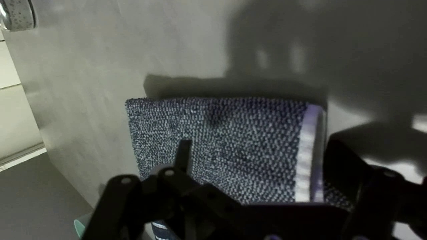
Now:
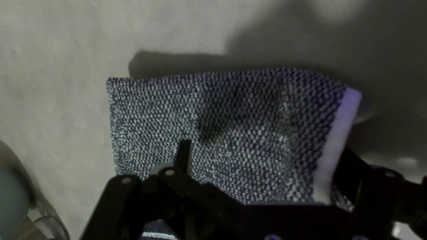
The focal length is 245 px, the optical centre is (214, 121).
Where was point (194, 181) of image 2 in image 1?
on the gripper
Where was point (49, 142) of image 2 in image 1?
hidden
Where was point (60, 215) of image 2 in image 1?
out of view
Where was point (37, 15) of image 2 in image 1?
[123, 59]
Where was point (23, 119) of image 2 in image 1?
[123, 163]
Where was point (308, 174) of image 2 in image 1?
moved
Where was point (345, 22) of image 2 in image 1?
out of view
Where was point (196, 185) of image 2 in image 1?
on the gripper
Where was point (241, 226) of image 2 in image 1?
on the gripper
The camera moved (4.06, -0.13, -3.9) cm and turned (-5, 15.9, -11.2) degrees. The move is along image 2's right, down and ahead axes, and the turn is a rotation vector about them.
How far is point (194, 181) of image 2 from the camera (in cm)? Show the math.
In image 1: it moves with the camera, so can't triangulate
Depth ≈ 10.6 cm
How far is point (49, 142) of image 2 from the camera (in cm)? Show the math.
In image 1: hidden, so can't triangulate
Depth ≈ 38.0 cm
